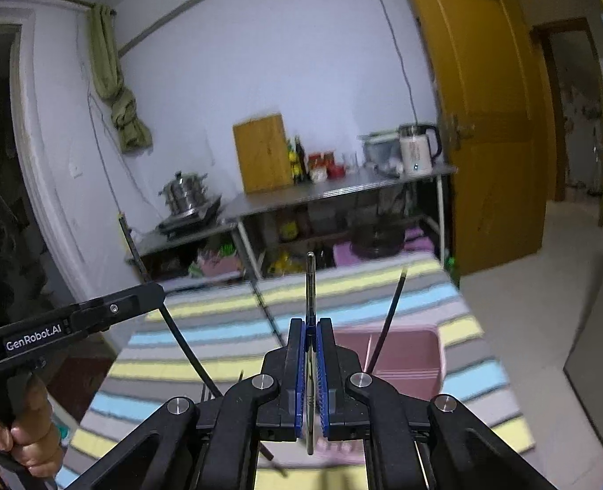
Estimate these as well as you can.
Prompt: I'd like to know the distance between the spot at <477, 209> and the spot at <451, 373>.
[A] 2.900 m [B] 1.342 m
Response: [B]

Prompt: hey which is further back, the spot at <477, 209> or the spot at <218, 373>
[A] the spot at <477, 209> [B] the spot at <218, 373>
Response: [A]

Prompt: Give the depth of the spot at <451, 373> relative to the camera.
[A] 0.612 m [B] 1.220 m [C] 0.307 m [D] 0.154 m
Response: [C]

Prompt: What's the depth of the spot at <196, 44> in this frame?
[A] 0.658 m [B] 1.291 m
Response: [B]

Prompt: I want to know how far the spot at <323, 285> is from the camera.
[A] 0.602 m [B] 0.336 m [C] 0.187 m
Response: [A]

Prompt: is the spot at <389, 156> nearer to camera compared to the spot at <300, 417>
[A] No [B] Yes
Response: [A]

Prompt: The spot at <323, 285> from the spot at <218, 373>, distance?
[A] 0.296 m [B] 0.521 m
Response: [A]

